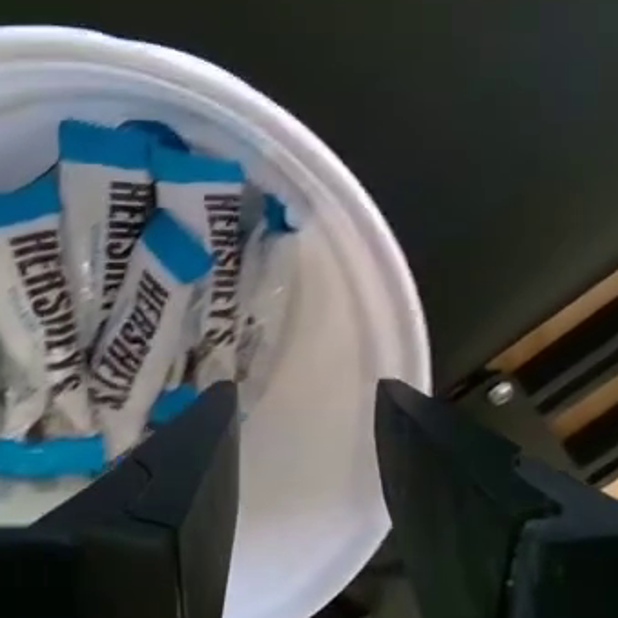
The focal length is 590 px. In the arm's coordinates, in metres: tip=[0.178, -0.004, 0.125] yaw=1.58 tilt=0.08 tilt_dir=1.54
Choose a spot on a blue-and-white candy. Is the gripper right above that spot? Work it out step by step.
Blue-and-white candy: pixel (112, 294)
Going straight down, the gripper lands at: (279, 286)
Error right in the picture ≈ -0.048 m
Error up in the picture ≈ -0.002 m
Picture right, in the arm's axes = (cos(yaw), sin(yaw)) = (cos(1.58), sin(1.58)) = (-0.009, 1.000)
Picture up, in the arm's axes = (-sin(yaw), cos(yaw)) = (-1.000, -0.009)
Move = error right × picture right + error up × picture up = -0.048 × (-0.009, 1.000) + (-0.002) × (-1.000, -0.009) = (0.002, -0.048) m
Goal = tip + move = (0.178, -0.004) + (0.002, -0.048) = (0.180, -0.052) m
Length of the move = √(0.002² + (-0.048)²) = 0.048 m
Lined up (within 0.02 m)? 0.048 ≥ 0.02, so no
